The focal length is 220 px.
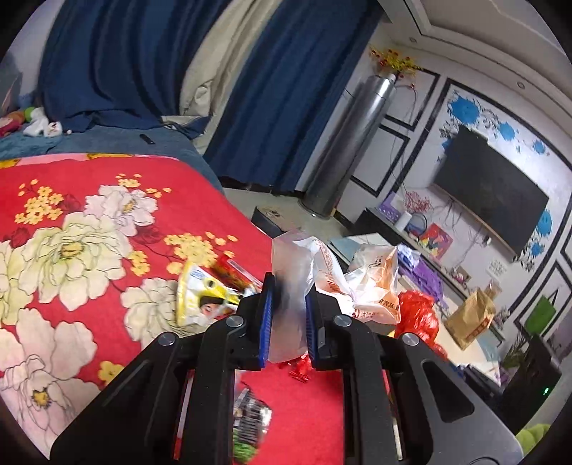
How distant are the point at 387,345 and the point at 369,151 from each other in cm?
266.3

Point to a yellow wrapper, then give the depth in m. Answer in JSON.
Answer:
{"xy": [200, 300], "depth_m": 0.236}

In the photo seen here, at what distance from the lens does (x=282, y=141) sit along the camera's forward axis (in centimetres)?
202.4

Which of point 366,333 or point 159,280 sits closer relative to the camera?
point 366,333

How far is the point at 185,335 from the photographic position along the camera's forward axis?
0.197m

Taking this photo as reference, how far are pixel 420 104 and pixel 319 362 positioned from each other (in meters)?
2.791

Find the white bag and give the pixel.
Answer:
[361, 286]

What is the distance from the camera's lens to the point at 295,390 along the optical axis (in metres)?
0.193

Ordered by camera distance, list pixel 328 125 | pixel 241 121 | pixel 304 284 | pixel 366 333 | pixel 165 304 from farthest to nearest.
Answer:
pixel 328 125
pixel 241 121
pixel 165 304
pixel 304 284
pixel 366 333

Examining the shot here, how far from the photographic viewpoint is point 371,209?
2051 millimetres

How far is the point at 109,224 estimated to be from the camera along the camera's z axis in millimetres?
256

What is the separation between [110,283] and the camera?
184 mm

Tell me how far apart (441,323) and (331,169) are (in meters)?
1.913

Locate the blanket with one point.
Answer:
[72, 258]

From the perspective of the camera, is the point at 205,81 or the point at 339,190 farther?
the point at 339,190

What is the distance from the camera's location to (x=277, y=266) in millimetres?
102

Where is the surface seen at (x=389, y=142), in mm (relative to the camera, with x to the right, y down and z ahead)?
(1181, -972, 2198)

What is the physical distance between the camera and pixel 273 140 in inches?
76.95

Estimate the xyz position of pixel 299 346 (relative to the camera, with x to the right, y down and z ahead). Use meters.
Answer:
(0.007, 0.058, 0.097)

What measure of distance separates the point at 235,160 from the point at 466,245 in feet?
7.795
